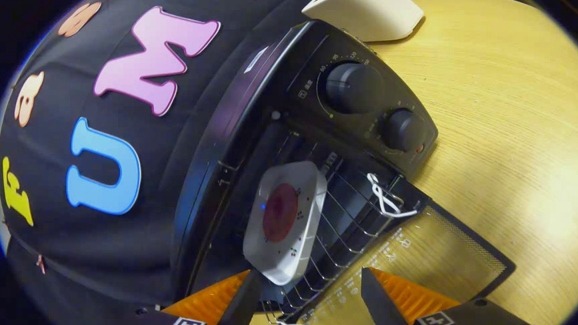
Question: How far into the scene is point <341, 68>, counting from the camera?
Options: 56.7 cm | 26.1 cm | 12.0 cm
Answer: 12.0 cm

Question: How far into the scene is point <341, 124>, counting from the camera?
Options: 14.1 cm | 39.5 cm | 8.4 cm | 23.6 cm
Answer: 14.1 cm

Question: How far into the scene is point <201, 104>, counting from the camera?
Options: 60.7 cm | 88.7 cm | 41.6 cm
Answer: 60.7 cm

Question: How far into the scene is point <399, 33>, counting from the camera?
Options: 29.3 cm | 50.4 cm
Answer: 29.3 cm

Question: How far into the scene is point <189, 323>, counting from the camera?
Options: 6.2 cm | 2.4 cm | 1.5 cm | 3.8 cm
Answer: 6.2 cm

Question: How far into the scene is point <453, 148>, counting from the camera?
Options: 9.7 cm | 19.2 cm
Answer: 19.2 cm

